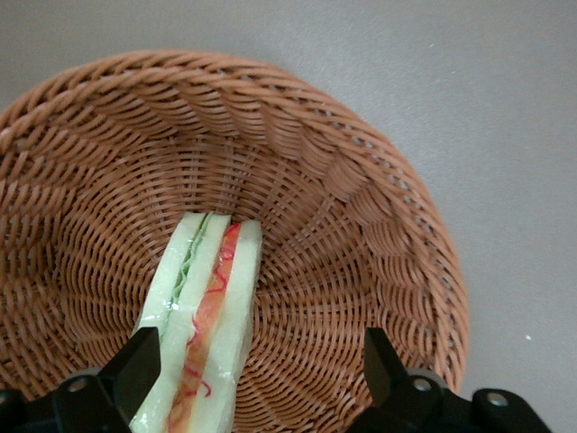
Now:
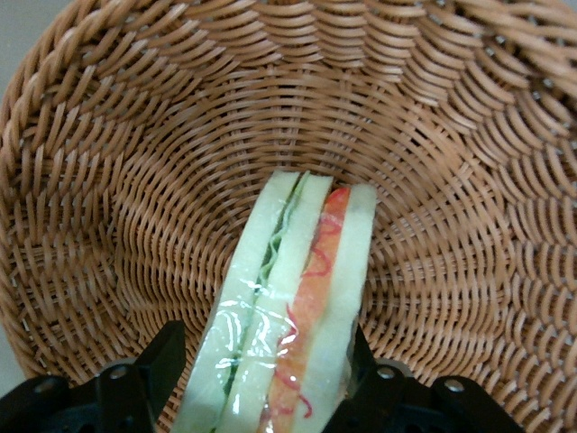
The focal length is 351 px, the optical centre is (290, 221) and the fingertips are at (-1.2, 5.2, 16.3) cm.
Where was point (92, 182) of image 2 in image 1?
[35, 237]
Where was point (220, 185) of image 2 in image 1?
[141, 230]
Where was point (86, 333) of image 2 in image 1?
[37, 367]
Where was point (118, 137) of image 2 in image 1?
[54, 199]
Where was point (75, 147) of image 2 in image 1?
[17, 211]
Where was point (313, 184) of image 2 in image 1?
[214, 222]
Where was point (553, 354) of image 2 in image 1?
[402, 336]
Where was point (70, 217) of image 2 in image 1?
[17, 268]
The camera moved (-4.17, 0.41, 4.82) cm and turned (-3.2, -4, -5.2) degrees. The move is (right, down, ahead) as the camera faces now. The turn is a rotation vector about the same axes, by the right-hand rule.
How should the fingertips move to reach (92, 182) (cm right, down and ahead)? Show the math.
In image 1: (35, 237)
Lens distortion: small
Without the rotation = (35, 237) rotated by (3.2, 4, 5.2) degrees = (71, 196)
Parallax in x = 71 - 92 = -21 px
Pixels from centre = 71 - 290 = -219 px
Depth = (focal length * move right - pixels from centre * move ahead) / parallax = (351 * (-4.17) - (-219) * 4.82) / (-21) = (-1463.67 - (-1055.58)) / (-21) = -408.09 / (-21) = 19.4 cm
Right of the camera = (x - centre x) * depth / focal length = (92 - 290) * 19.4 / 351 = -10.9 cm
Down from the camera = (y - centre y) * depth / focal length = (182 - 221) * 19.4 / 351 = -2.2 cm
From the fingertips = (right, down, depth) - fingertips = (-10.9, -2.2, 19.4) - (-1.2, 5.2, 16.3) = (-9.7, -7.4, 3.1) cm
Between the fingers? no
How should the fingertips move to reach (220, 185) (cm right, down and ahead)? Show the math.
In image 1: (141, 230)
Lens distortion: small
Without the rotation = (141, 230) rotated by (3.2, 4, 5.2) degrees = (170, 198)
Parallax in x = 170 - 220 = -50 px
Pixels from centre = 170 - 290 = -120 px
Depth = (focal length * move right - pixels from centre * move ahead) / parallax = (351 * (-4.17) - (-120) * 4.82) / (-50) = (-1463.67 - (-578.4)) / (-50) = -885.27 / (-50) = 17.7 cm
Right of the camera = (x - centre x) * depth / focal length = (220 - 290) * 17.7 / 351 = -3.5 cm
Down from the camera = (y - centre y) * depth / focal length = (185 - 221) * 17.7 / 351 = -1.8 cm
From the fingertips = (right, down, depth) - fingertips = (-3.5, -1.8, 17.7) - (-1.2, 5.2, 16.3) = (-2.3, -7.0, 1.4) cm
Between the fingers? no
